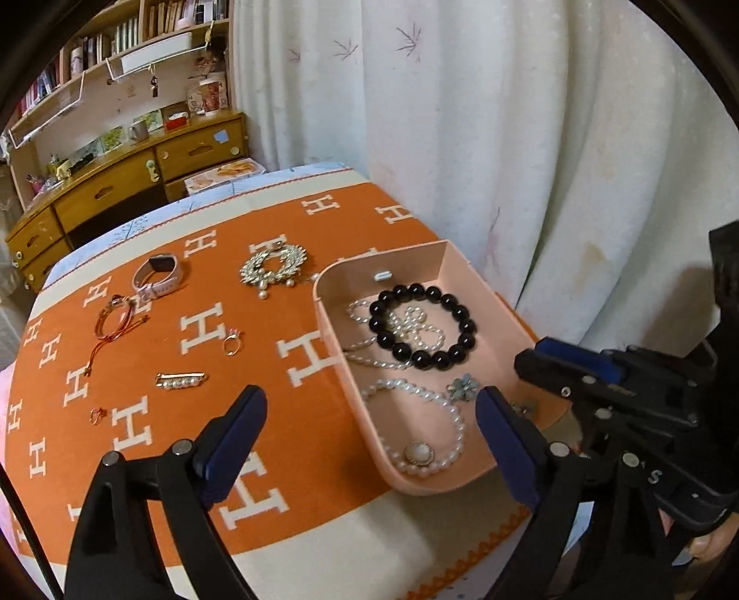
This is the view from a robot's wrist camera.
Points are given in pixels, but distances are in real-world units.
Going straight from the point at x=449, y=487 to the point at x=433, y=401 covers 8 cm.
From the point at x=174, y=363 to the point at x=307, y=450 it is 14 cm.
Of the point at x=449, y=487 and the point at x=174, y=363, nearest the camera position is the point at x=449, y=487.
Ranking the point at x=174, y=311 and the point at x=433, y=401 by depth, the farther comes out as the point at x=174, y=311.
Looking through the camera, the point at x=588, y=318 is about 18 cm away.
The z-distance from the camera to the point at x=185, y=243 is 31 cm.
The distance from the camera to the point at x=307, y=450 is 17 cm.
